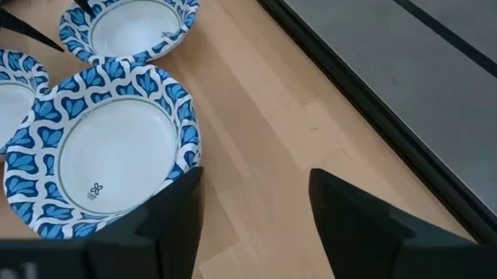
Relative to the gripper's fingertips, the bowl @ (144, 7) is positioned 14.6 cm to the left, 8.8 cm up and 37.0 cm forward.
